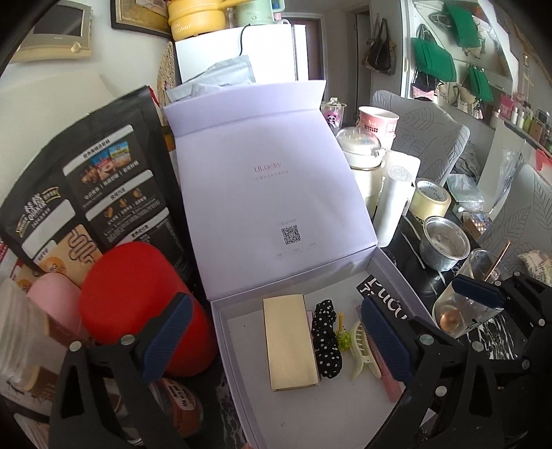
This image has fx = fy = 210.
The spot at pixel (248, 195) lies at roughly 25 cm from the camera.
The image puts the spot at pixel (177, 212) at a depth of 24 cm.
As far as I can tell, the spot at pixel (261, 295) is 24 cm from the camera.
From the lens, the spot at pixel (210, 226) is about 23 cm away.
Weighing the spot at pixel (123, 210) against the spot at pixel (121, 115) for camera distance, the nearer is the spot at pixel (121, 115).
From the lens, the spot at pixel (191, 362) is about 18 cm away.
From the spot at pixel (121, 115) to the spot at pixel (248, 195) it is 17 cm.
